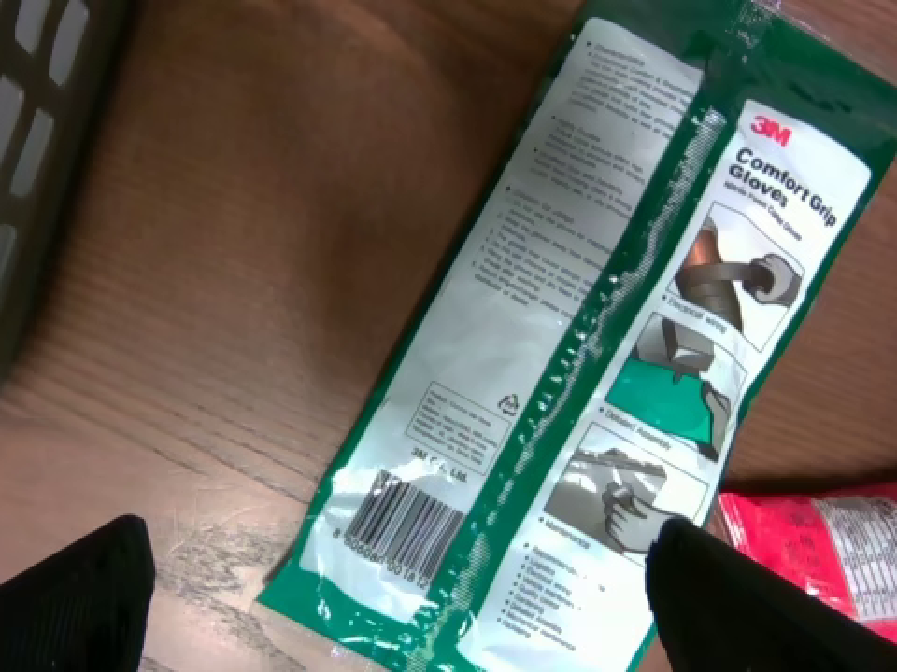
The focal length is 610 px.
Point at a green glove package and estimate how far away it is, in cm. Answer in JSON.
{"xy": [705, 142], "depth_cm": 23.1}
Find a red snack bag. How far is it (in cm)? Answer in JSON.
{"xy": [881, 547], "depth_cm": 22.5}
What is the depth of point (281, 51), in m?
0.242
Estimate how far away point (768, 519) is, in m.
0.233
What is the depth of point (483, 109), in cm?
24.6
